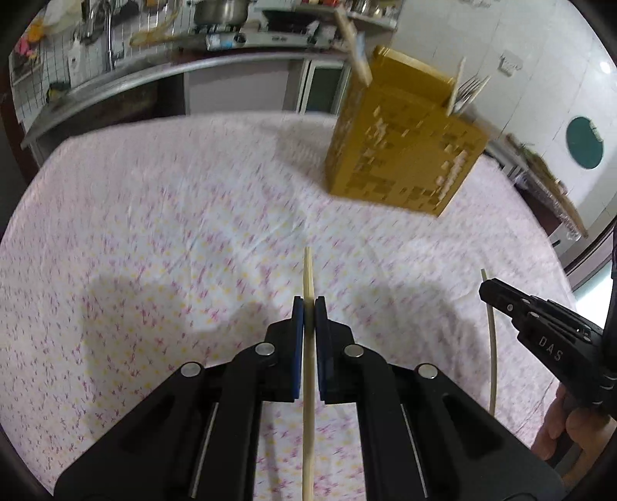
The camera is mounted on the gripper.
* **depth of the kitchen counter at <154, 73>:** 48 centimetres.
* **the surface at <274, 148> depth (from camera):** 28 centimetres.
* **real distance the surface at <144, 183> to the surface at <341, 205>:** 22 centimetres.
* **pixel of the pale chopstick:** <308, 269>
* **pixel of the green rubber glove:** No green rubber glove in this image.
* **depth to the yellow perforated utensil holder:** 21 centimetres.
